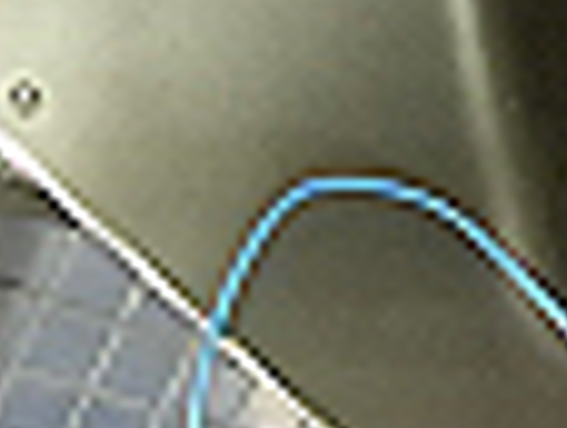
What depth would a depth sensor at the camera report for the surface at 233,144?
Approximately 11.7 in.

distance camera the surface at 462,134
Approximately 11.8 in.

So how far away from us is the surface at 74,313 in this picture?
Approximately 24.5 in.

how far away is the surface at 492,353 from the camera in this shot
Approximately 12.3 in.

